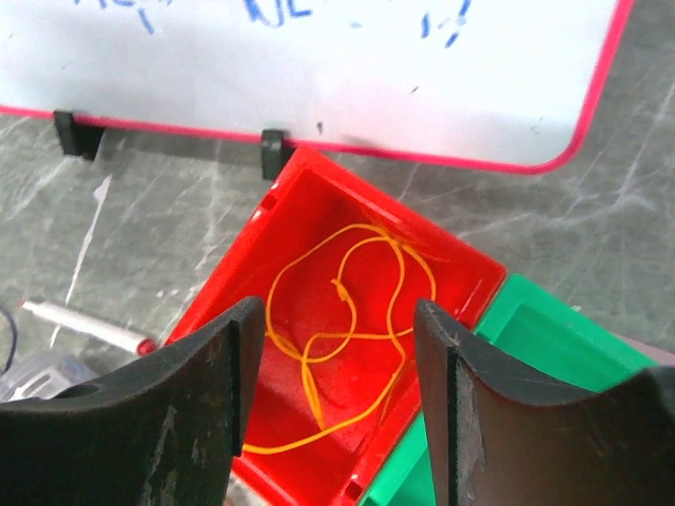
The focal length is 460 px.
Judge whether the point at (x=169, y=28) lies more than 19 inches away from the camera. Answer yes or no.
No
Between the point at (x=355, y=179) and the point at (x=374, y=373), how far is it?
I get 5.0 inches.
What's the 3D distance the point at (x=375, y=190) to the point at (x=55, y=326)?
~10.4 inches
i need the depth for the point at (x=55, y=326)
Looks like 13.3 inches.
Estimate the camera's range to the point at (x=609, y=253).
About 10.7 inches from the camera.
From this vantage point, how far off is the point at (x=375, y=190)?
Maybe 8.7 inches.
